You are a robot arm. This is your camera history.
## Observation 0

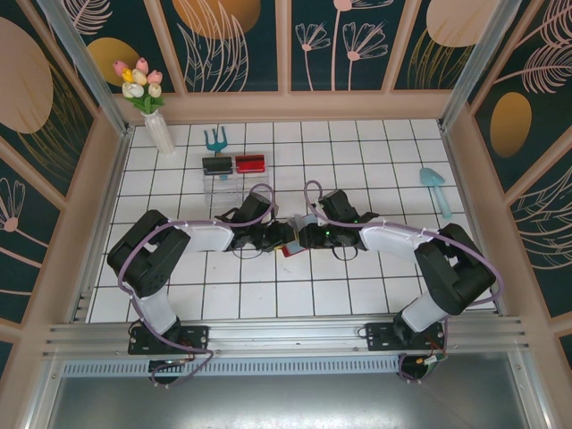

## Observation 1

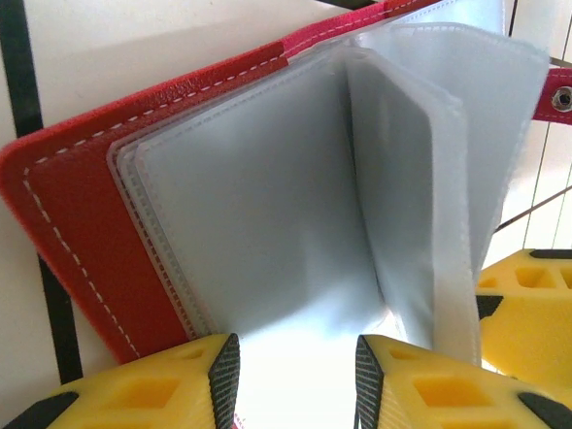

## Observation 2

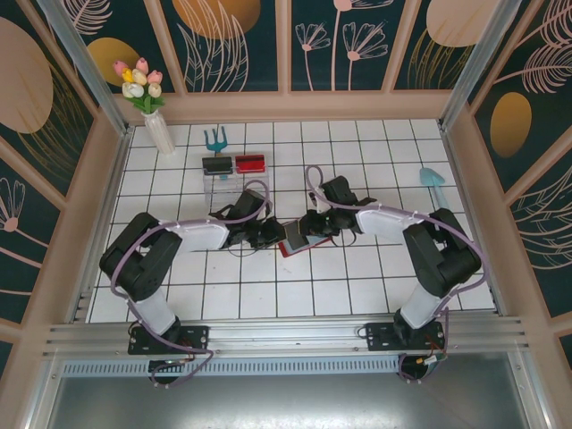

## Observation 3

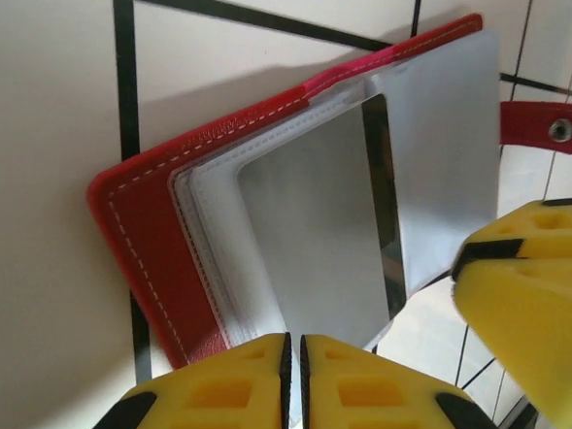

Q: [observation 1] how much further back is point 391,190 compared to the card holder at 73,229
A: about 25mm
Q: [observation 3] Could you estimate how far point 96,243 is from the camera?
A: about 81mm
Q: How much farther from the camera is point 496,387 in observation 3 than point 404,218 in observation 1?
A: 230mm
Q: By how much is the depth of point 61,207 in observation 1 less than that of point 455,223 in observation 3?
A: 94mm
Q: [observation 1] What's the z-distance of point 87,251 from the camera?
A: about 68mm
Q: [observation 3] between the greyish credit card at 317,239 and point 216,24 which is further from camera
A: the greyish credit card at 317,239
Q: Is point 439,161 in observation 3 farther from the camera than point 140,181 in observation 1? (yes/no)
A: yes
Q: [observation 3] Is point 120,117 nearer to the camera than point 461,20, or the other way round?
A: point 120,117
